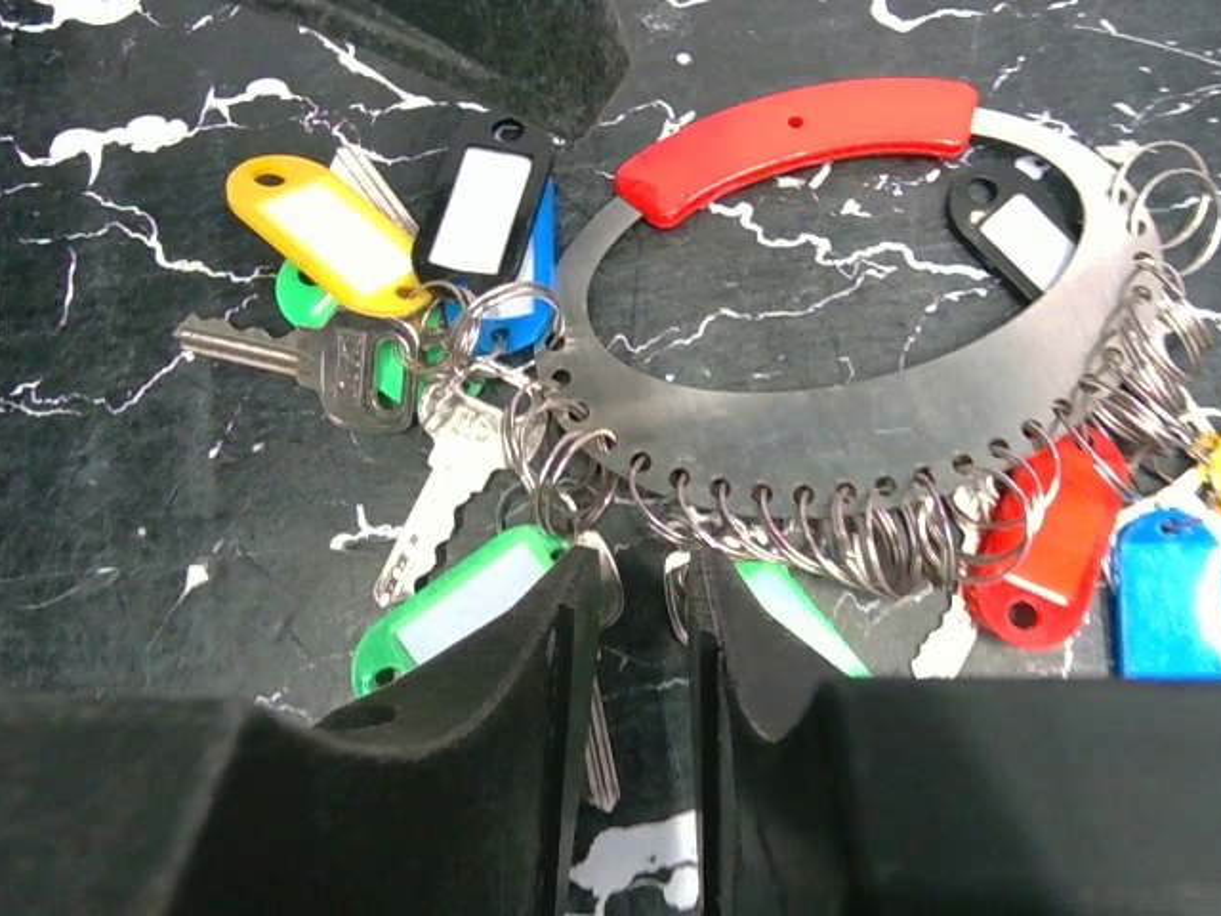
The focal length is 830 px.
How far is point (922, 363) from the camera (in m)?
0.176
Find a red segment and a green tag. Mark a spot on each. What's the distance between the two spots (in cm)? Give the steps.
Red segment: pixel (903, 115), depth ≈ 17.9 cm
Green tag: pixel (481, 586), depth ≈ 15.9 cm
Gap across the image ≈ 13.2 cm
Depth gap = 17.9 − 15.9 = 2.0 cm
Distance = √(gap across the image² + depth gap²) = √(13.2² + 2.0²) = 13.4 cm
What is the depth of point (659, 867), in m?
0.157
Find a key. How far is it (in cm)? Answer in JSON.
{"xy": [458, 418], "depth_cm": 16.7}
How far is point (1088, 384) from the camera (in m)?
0.166
